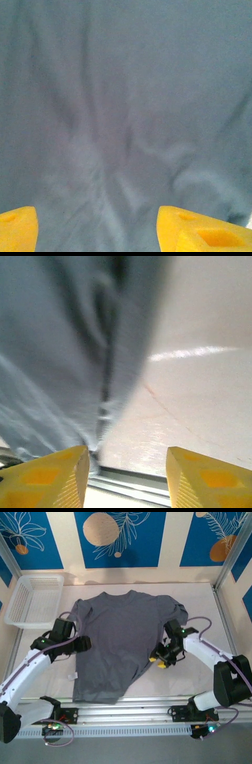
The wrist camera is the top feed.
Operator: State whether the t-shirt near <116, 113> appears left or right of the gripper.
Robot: Right.
